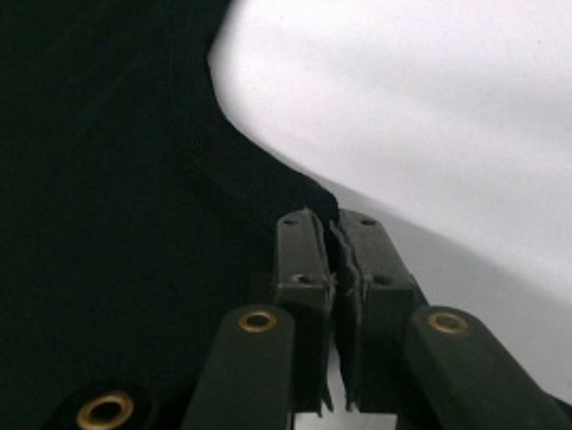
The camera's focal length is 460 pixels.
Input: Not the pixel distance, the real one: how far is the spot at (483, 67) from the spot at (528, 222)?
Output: Roughly 4.7 cm.
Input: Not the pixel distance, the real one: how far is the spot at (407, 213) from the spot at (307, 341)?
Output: Roughly 5.6 cm.
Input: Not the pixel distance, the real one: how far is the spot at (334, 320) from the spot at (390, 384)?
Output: Roughly 1.6 cm.
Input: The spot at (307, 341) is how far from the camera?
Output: Roughly 7.6 cm.
